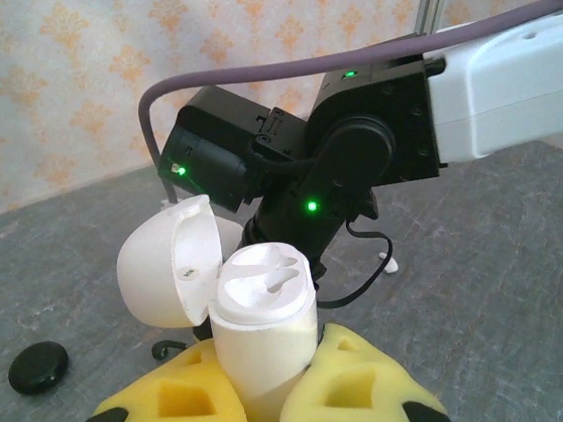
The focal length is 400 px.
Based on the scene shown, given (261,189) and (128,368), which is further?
(128,368)

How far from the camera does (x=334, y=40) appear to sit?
2.491 feet

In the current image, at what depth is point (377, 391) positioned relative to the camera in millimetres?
64

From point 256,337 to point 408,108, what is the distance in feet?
0.50

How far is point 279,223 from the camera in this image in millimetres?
249

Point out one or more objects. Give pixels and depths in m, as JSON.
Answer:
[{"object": "open white charging case", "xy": [261, 315], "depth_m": 0.068}]

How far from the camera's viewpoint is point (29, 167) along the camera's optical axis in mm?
547

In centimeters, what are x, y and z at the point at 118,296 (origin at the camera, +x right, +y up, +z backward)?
(-18.1, -9.6, -43.2)

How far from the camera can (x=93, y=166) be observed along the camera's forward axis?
602mm

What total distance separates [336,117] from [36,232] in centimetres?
48.0

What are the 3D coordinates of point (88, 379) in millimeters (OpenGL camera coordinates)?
(-179, -156, -356)

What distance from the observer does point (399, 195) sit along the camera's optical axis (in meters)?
0.59

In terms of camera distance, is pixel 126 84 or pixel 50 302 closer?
pixel 50 302

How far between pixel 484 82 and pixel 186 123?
15.9 centimetres

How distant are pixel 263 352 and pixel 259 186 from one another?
0.630ft

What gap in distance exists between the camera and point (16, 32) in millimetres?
463

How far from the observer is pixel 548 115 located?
18.5 centimetres

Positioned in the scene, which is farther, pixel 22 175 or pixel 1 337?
pixel 22 175
